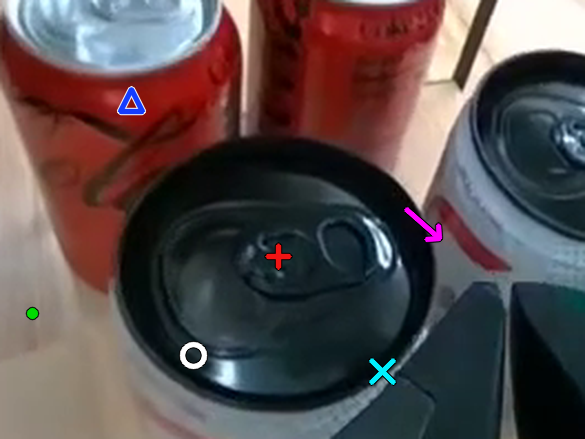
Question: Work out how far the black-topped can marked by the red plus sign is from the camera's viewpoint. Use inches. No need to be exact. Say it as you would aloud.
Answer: five inches

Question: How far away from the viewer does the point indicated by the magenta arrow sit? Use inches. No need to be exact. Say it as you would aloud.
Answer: six inches

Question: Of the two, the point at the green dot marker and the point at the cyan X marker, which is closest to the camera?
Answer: the point at the cyan X marker

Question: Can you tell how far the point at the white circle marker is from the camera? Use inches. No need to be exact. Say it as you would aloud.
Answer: five inches

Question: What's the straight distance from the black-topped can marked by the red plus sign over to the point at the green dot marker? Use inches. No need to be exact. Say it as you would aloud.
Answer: nine inches

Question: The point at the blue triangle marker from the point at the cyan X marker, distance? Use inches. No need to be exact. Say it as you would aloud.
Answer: four inches

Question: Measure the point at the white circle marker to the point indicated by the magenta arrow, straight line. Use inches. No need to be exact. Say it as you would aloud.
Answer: three inches

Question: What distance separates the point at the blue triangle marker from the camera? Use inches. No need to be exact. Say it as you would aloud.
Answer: eight inches

